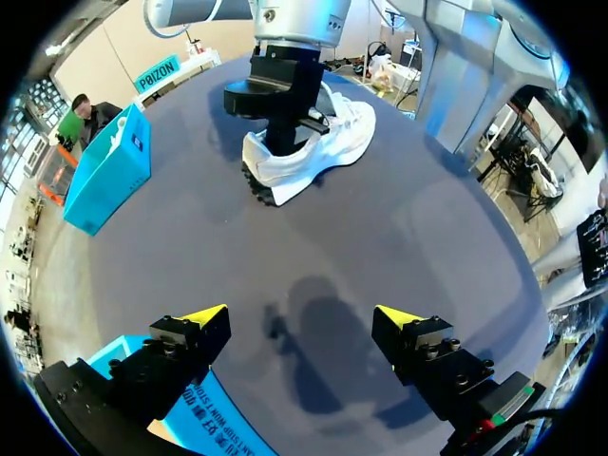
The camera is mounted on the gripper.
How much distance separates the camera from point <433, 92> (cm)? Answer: It's 48 cm away.
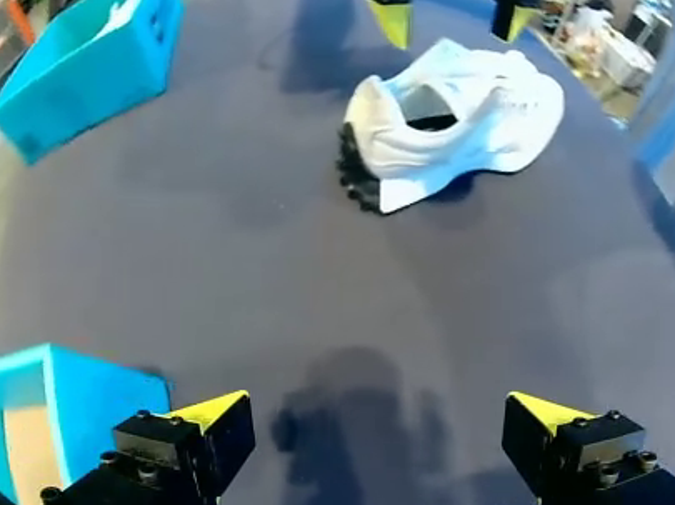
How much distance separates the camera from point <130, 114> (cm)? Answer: It's 44 cm away.
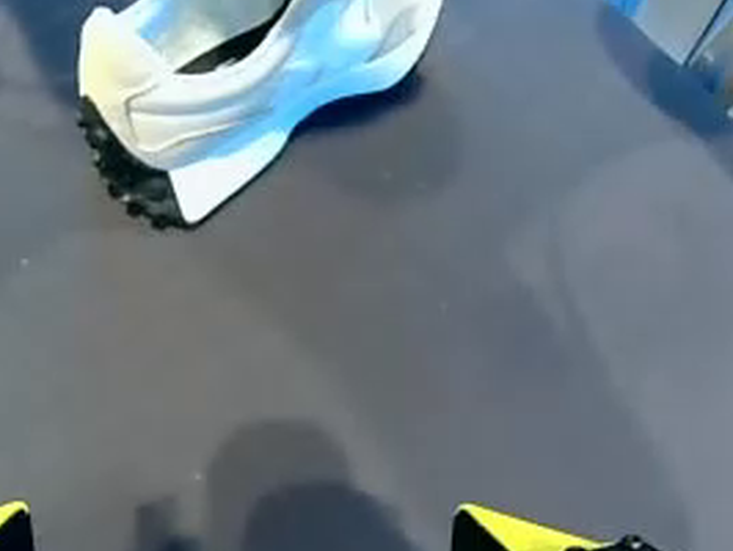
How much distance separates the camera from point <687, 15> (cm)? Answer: It's 67 cm away.
